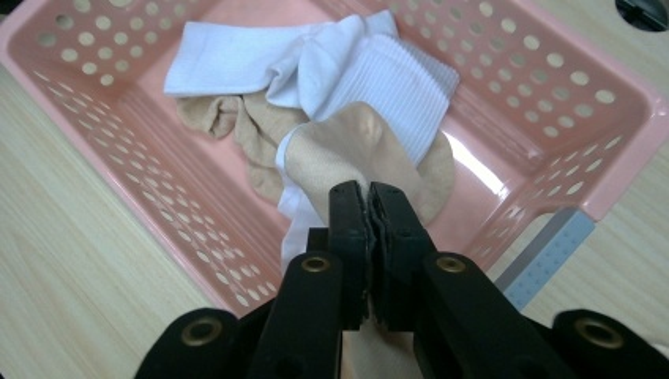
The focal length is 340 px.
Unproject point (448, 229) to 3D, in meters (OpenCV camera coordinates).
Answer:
(0.078, 0.026, 0.230)

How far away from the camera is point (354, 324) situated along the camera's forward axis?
0.08 metres

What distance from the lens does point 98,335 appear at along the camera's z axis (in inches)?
9.51

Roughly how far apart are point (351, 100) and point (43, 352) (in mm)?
280

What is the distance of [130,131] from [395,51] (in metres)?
0.19

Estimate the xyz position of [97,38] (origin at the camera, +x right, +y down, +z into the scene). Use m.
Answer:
(-0.157, -0.101, 0.225)

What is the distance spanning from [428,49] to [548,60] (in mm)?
87

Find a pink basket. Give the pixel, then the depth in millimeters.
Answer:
(545, 95), 197 millimeters

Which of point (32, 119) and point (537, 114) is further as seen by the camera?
point (32, 119)

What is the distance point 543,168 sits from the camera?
0.22 metres

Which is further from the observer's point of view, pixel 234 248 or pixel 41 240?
pixel 41 240

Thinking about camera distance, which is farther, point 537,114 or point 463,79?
point 463,79

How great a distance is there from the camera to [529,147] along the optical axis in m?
0.23

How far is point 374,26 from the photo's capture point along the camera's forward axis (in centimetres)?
24.4

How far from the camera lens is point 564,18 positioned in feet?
0.82

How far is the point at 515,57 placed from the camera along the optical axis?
193 mm

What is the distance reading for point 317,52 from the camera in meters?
0.22

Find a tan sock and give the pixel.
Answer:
(347, 158)

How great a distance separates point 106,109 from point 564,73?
289mm
